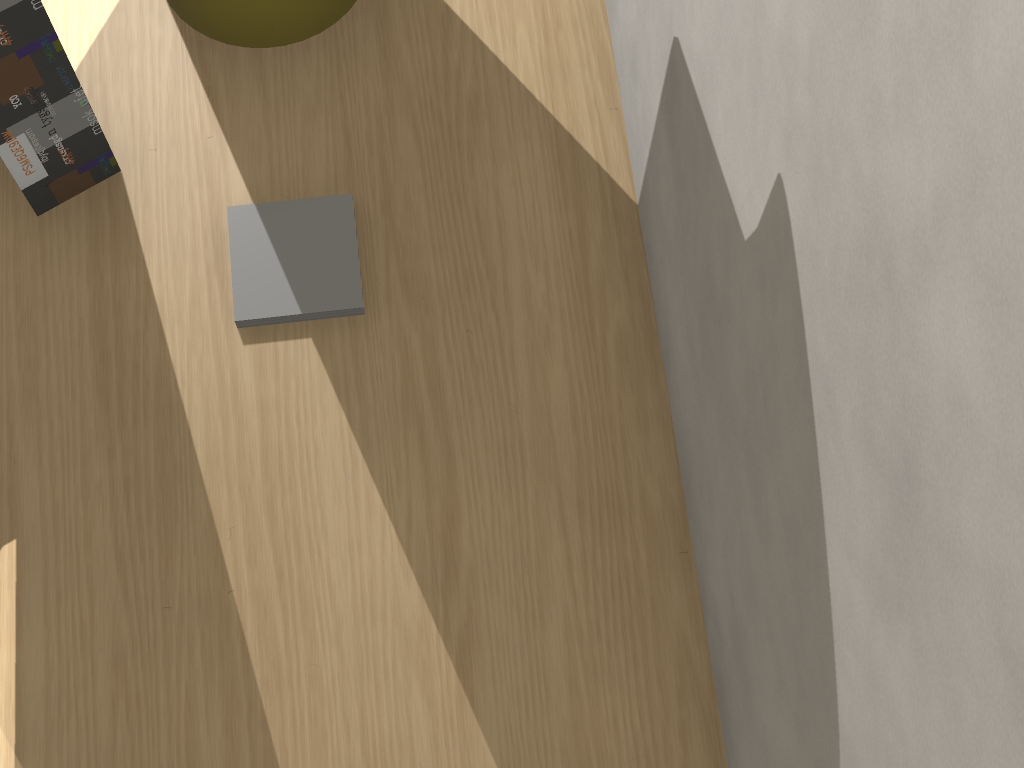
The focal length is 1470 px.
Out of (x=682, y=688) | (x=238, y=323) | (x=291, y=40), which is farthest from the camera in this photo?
(x=291, y=40)

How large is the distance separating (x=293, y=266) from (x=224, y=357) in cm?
4.2

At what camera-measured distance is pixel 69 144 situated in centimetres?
53.1

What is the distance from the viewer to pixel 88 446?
1.723ft

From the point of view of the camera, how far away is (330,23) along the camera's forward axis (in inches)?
23.14

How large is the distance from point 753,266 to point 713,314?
59 millimetres

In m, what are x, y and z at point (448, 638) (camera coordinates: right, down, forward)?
(-0.022, 0.087, 0.503)

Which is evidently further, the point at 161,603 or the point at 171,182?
the point at 171,182

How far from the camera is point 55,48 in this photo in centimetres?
48.4

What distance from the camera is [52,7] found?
590 millimetres

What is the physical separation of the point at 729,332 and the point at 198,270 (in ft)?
0.738

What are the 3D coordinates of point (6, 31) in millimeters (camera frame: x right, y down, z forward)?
(-160, -112, 464)

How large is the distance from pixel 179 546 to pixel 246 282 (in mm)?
100

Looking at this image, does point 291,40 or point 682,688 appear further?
point 291,40

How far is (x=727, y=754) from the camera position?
0.488 m

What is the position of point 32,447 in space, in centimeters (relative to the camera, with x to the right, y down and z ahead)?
(-17.2, 2.3, 52.5)

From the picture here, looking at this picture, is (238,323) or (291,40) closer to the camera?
(238,323)

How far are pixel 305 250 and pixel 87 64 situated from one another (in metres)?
0.124

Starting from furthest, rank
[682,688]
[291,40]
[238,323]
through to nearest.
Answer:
[291,40]
[238,323]
[682,688]

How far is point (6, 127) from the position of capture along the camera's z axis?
0.502 metres

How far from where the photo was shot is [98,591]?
50.7 centimetres

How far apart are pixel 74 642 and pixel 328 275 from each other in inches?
6.22

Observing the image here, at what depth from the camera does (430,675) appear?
49.9 cm
